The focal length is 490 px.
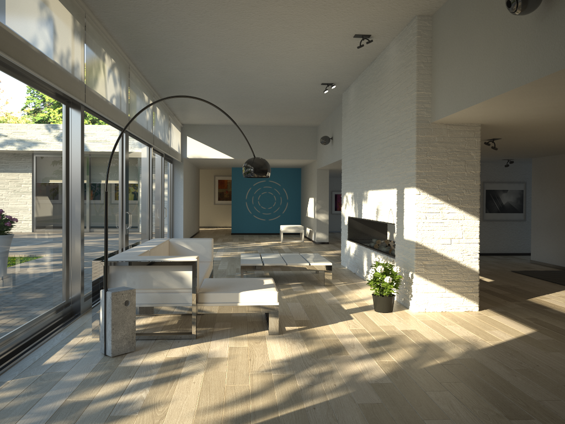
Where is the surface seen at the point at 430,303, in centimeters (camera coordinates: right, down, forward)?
(153, 101, 506)

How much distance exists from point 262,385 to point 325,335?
1240 mm

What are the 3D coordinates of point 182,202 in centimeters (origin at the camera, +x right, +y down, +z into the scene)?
(-254, -7, 1246)

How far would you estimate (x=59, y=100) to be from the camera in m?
4.56

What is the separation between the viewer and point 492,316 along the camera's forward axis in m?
4.88

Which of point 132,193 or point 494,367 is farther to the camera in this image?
point 132,193

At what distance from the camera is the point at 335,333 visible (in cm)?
424

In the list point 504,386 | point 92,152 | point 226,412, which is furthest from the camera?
point 92,152

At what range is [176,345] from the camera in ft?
12.6

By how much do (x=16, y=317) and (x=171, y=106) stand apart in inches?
274

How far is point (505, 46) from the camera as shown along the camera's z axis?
3.62 metres

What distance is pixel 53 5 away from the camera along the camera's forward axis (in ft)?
13.2

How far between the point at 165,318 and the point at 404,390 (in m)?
2.58

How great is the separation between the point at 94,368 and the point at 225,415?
1206 millimetres

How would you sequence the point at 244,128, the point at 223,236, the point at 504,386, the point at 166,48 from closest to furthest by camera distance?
the point at 504,386
the point at 166,48
the point at 244,128
the point at 223,236

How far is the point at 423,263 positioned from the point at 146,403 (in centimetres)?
324

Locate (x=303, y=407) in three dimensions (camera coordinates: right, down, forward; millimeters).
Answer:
(115, 1120, 2721)

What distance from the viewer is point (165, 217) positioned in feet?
34.3

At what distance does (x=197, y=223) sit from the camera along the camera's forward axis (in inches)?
643

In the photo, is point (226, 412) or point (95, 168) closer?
point (226, 412)

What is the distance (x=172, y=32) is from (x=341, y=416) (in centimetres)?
458

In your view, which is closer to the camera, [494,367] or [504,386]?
[504,386]

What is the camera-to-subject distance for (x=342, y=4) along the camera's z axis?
4741mm
